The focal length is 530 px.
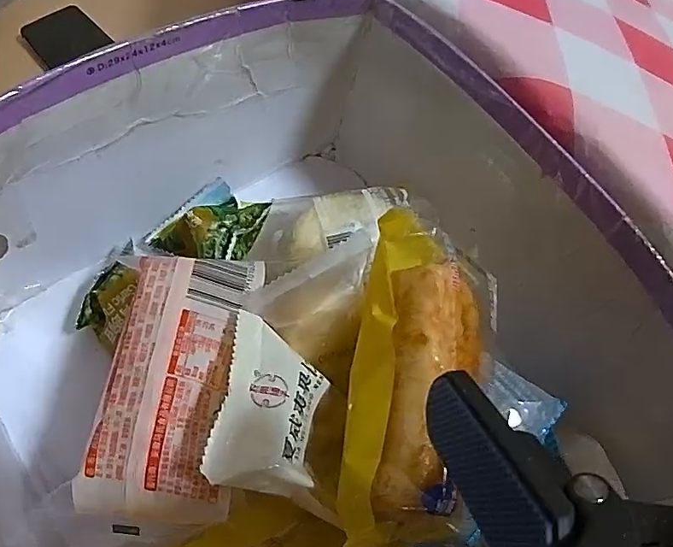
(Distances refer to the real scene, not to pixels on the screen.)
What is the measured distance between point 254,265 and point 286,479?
0.084 m

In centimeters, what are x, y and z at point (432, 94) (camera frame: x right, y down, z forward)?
(4.7, -8.0, 23.0)

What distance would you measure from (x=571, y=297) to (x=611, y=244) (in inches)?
1.40

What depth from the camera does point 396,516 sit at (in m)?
0.144

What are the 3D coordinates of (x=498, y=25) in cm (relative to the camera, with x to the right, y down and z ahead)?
(8.2, -11.2, 22.2)

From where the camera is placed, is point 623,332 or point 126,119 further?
point 623,332

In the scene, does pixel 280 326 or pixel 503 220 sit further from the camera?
pixel 503 220

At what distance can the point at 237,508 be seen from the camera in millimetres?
182

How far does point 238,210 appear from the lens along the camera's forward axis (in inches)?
9.63

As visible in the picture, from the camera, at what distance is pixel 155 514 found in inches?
5.86

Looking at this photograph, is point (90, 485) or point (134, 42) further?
point (134, 42)

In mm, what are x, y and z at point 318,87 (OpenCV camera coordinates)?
(-7, -94, 257)

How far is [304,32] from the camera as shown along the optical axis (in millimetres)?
221

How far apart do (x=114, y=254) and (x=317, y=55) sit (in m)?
0.140

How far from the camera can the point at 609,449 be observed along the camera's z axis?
24.5 cm

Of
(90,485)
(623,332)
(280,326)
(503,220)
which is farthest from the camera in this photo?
(503,220)

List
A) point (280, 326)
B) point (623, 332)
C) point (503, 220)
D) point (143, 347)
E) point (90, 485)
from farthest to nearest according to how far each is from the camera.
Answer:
point (503, 220) → point (623, 332) → point (280, 326) → point (143, 347) → point (90, 485)

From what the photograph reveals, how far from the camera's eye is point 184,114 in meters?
0.214

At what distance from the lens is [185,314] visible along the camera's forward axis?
17.6cm

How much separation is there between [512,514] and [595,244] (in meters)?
0.157

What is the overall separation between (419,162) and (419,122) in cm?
2.2

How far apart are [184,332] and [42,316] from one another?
0.333ft

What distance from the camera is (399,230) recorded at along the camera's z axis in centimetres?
18.8
